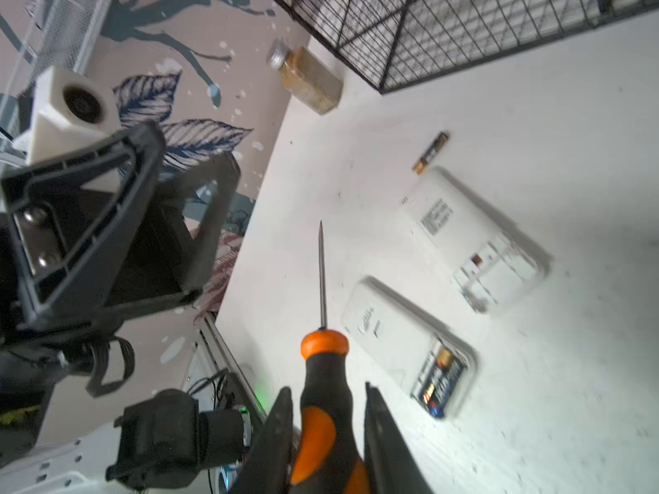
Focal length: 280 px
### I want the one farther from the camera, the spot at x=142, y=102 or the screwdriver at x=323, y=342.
The spot at x=142, y=102, it's more distant.

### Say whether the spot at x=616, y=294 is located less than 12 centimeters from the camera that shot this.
no

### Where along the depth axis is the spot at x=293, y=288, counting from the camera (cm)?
I'd say 41.0 centimeters.

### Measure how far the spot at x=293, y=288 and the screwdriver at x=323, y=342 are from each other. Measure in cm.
Close to 31.4 centimeters.

